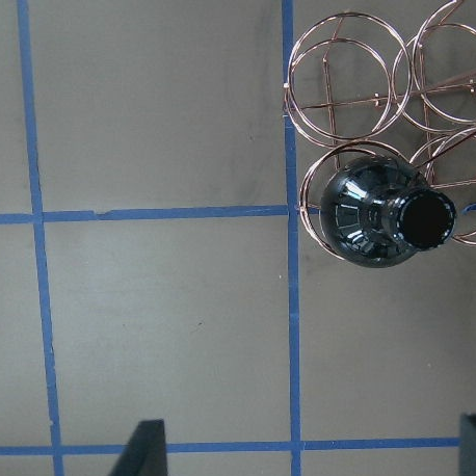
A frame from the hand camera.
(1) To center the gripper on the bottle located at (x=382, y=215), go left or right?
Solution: Looks like right.
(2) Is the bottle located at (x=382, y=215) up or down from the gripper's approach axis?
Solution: It's up.
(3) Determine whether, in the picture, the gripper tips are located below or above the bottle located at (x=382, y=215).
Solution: The gripper tips appear below the bottle located at (x=382, y=215) in the picture.
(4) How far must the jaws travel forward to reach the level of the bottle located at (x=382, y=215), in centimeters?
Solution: 8.2 cm.
